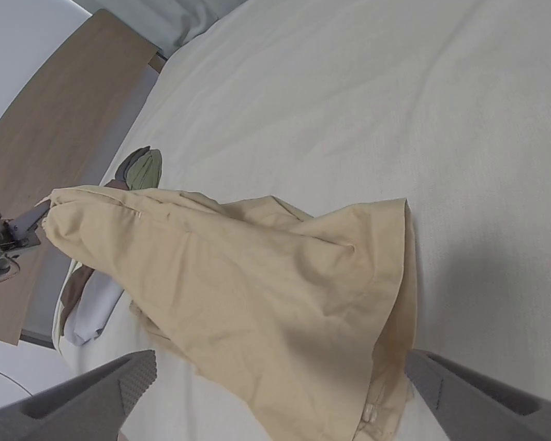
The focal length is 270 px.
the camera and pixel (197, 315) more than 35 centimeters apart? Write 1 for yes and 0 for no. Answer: 0
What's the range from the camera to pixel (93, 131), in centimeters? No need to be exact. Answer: 98 centimeters
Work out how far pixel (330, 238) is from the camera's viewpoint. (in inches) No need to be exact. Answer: 7 inches
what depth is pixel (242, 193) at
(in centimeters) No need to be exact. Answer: 36 centimeters
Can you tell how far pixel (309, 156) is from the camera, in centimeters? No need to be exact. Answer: 31 centimeters
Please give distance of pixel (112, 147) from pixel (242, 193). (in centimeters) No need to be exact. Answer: 100 centimeters
